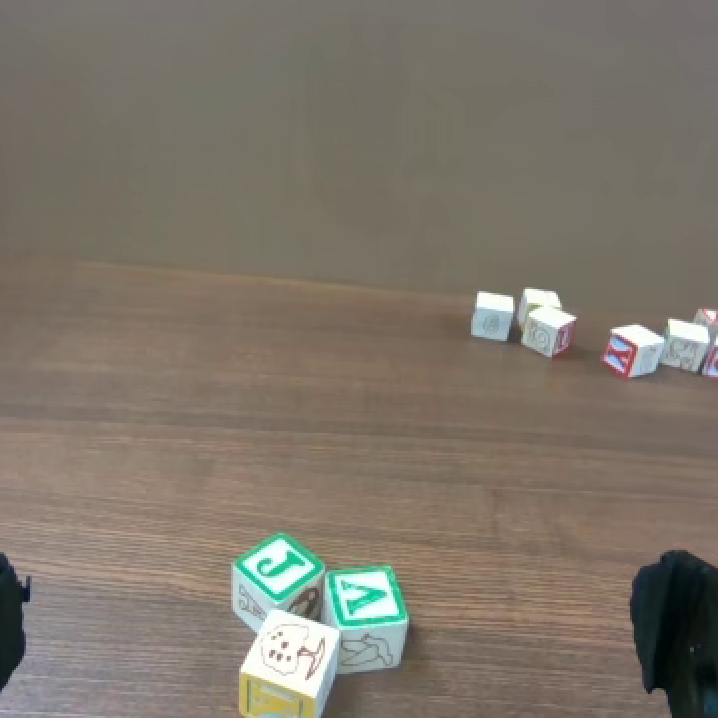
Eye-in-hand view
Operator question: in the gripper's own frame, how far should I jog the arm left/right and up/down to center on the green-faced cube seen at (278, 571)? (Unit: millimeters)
25 to the left, then 130 down
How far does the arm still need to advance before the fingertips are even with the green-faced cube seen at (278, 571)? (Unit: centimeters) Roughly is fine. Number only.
14
